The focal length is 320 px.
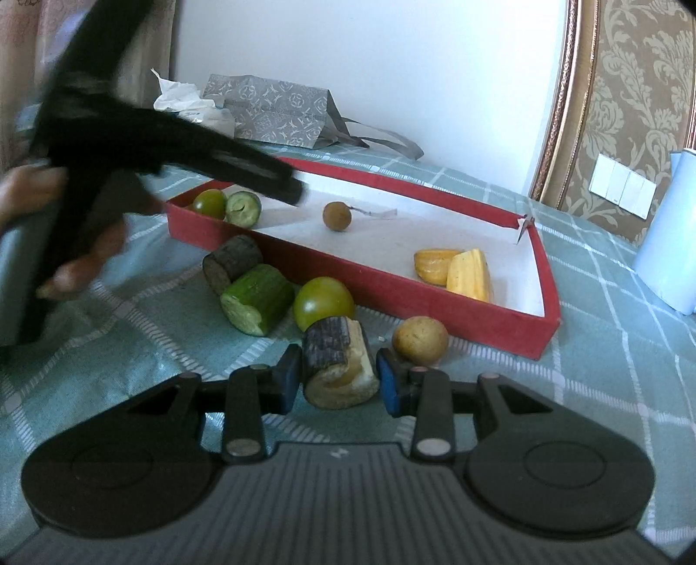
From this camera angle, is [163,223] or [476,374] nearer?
[476,374]

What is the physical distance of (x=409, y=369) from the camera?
0.340ft

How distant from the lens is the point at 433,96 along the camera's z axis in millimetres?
679

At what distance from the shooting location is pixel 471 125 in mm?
673

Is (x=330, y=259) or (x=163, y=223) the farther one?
(x=163, y=223)

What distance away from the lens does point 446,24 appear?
57.2 cm

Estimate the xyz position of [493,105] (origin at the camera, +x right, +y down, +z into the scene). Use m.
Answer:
(0.366, -0.400, 0.625)

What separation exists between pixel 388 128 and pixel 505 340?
0.716 metres

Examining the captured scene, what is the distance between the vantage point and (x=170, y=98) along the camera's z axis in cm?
47.2

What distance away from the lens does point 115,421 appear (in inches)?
2.14

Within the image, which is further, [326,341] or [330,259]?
[330,259]

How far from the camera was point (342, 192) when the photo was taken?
37.6cm

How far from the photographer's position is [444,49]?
60.9cm

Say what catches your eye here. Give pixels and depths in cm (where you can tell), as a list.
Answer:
- tan longan [419,340]: 16.8 cm
- green tomato [324,301]: 17.5 cm
- cucumber chunk [257,299]: 17.1 cm
- cucumber slice [242,208]: 27.1 cm
- tray [348,278]

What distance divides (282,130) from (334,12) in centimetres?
46.1

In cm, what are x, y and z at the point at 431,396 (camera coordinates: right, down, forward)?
(2.4, 3.2, 7.8)

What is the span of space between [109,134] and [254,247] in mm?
123

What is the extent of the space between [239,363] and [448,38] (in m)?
0.810
